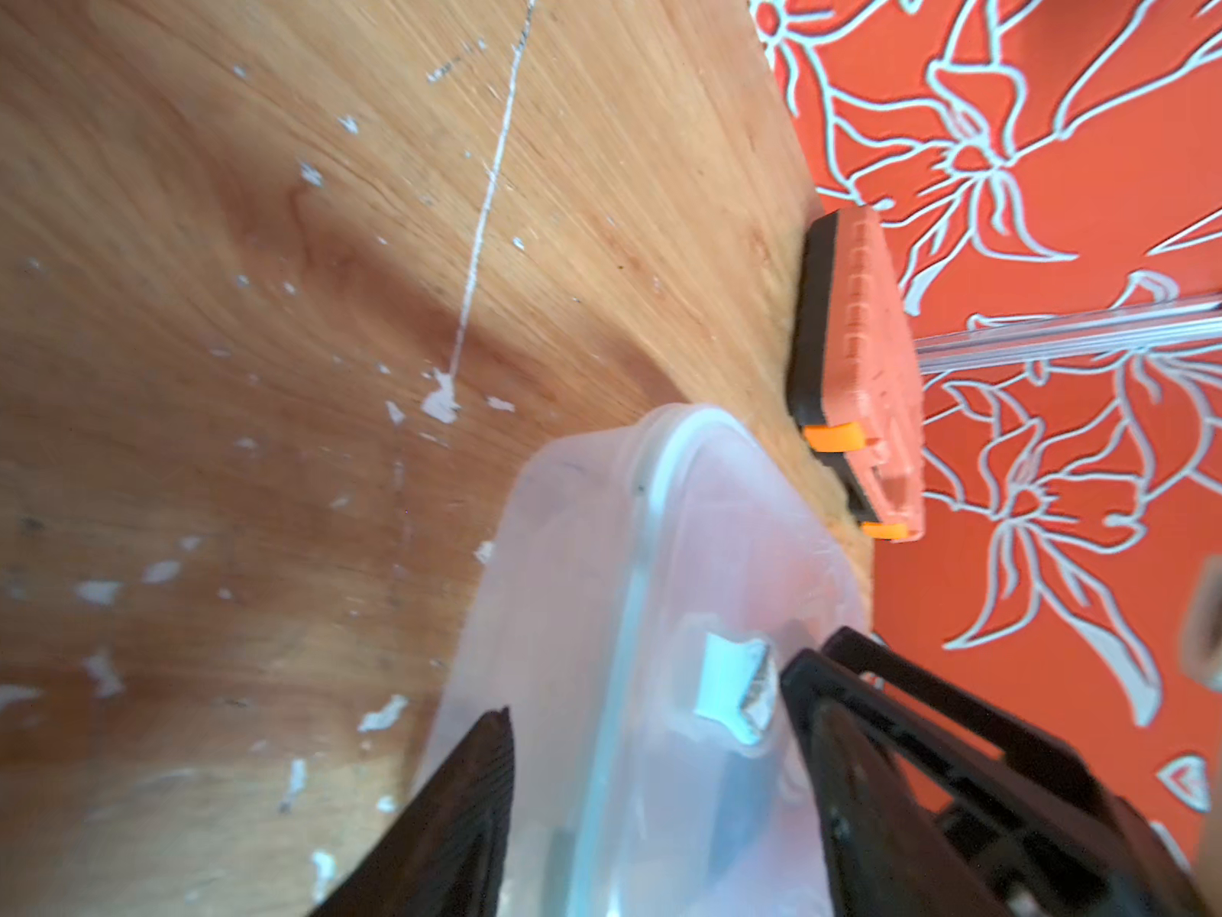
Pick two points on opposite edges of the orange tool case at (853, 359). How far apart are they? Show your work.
Actual size ≈ 25.9 cm
Endpoints: (851, 208), (856, 517)
Apparent size = √((856 - 851)² + (517 - 208)²) = 309 px
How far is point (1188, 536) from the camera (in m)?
0.509
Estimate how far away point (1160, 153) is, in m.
0.443
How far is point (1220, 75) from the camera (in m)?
0.386
